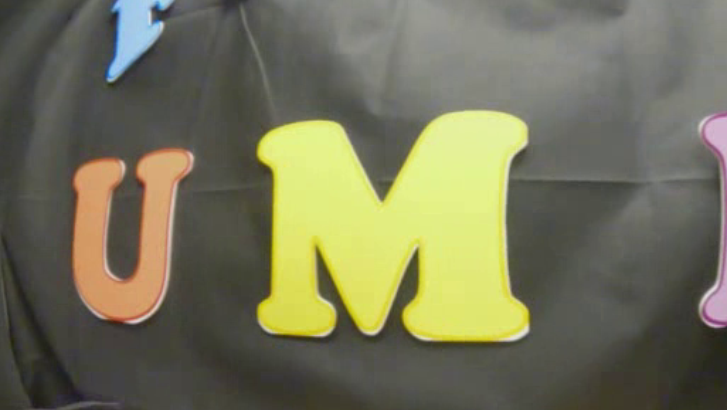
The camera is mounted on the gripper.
1. Of the spot at x=709, y=277 and the spot at x=568, y=85, which sits deeper in the scene?
the spot at x=568, y=85
2. So is the spot at x=407, y=170 further from the camera than 0.42 m, would you say? Answer yes or no.
yes
3. Estimate the true distance between the spot at x=714, y=50 and the spot at x=722, y=48.
roughly 0.013 m
4. In this picture, how far from the camera is the spot at x=482, y=243?
roughly 0.541 m
5. Range to the spot at x=498, y=312?
roughly 0.521 m
6. What's the camera's distance to the spot at x=714, y=50?
roughly 0.501 m
